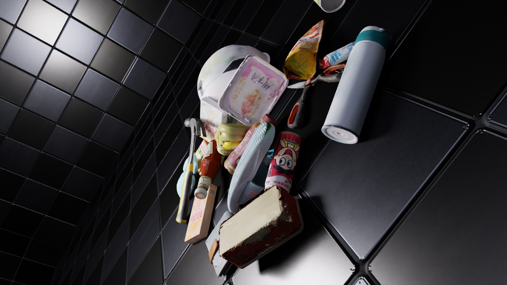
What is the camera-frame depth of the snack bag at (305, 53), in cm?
91.3
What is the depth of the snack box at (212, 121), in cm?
110.8
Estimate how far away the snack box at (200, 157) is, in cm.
120.6
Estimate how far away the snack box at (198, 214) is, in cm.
102.4
